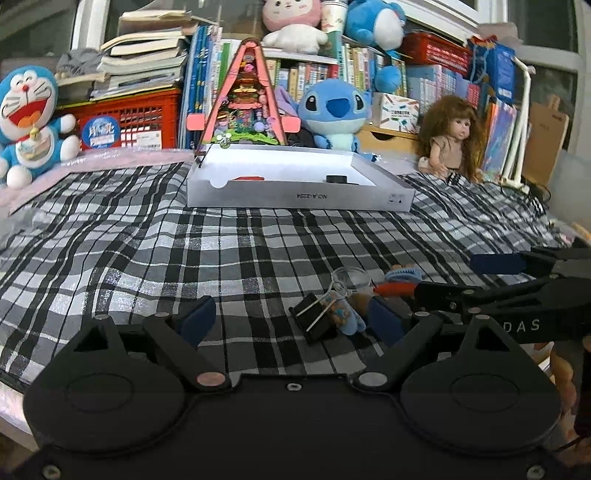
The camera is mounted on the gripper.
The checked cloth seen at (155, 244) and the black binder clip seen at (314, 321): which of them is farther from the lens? The checked cloth
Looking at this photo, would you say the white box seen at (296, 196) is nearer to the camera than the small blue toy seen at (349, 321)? No
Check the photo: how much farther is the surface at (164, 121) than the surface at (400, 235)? 213 millimeters
